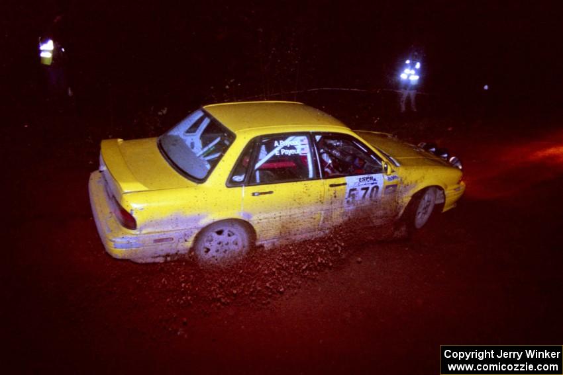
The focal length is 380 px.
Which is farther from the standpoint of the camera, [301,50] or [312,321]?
[301,50]

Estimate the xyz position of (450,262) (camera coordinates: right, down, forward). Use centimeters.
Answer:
(194, 87, 440)

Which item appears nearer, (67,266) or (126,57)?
(67,266)

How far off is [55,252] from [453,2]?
17.1 m

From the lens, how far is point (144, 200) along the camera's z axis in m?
3.29

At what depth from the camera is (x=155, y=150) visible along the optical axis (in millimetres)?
4105

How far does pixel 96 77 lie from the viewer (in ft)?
31.6

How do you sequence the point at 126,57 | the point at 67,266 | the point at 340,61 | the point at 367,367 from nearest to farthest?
the point at 367,367 < the point at 67,266 < the point at 126,57 < the point at 340,61

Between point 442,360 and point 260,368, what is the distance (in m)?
1.56

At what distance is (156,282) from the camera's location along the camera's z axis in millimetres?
3699

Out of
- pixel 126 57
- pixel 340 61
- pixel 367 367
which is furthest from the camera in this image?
pixel 340 61

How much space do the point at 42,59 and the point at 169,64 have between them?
2988 mm

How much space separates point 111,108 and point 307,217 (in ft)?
21.8

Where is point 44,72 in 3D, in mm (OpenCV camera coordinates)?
(-6256, -3045, 10102)

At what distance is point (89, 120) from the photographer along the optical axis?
8.34 m

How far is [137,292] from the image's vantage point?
3.57m

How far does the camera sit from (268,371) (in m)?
3.00

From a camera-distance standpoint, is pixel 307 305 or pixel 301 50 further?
pixel 301 50

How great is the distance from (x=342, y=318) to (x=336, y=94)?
9434 mm

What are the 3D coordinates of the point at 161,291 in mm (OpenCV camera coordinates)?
(-1127, 980, 3604)

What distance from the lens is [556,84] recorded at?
51.8 ft

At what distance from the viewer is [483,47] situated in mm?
16297

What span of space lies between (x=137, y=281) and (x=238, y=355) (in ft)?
4.22
